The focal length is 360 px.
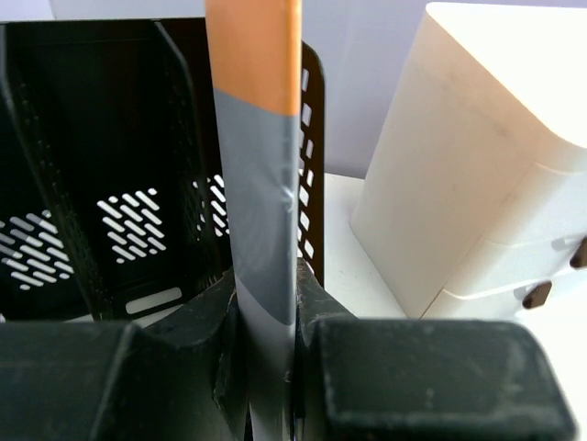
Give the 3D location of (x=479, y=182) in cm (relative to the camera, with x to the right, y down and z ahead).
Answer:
(15.8, -3.4, 29.4)

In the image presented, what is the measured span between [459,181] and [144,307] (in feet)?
1.100

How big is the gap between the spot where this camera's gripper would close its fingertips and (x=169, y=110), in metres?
0.186

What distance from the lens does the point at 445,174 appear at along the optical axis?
0.326 meters

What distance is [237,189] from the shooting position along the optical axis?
77 mm

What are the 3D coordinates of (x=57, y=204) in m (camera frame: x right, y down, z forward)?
(-0.162, -0.014, 0.251)

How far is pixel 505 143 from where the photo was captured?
0.871 feet

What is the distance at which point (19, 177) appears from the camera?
26.1 centimetres

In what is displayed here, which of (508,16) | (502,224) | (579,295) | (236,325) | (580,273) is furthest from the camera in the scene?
(579,295)

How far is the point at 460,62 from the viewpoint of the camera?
0.291 meters

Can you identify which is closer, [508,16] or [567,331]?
[508,16]

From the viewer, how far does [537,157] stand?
24.7 centimetres

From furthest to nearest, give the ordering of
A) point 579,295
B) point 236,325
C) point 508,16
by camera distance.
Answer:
point 579,295, point 508,16, point 236,325

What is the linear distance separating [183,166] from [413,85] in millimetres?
232

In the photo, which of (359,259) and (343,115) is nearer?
(359,259)

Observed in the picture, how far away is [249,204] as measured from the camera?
0.076m

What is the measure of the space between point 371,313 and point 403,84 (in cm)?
25.1

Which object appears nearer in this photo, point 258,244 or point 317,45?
point 258,244

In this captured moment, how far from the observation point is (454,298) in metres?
0.353

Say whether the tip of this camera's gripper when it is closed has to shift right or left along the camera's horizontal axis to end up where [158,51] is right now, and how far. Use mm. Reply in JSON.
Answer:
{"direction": "left", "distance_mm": 84}

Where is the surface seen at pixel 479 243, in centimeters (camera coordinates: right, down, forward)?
(16.6, 1.7, 30.7)

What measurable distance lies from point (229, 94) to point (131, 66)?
227mm

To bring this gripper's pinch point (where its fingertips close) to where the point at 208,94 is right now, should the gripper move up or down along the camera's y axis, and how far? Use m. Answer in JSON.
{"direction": "up", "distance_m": 0.112}

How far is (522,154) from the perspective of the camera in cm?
25.6

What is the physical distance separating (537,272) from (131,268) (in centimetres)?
41.6

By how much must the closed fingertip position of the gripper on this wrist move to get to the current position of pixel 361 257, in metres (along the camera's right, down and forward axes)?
(0.105, 0.028, 0.327)

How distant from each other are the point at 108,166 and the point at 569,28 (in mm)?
488
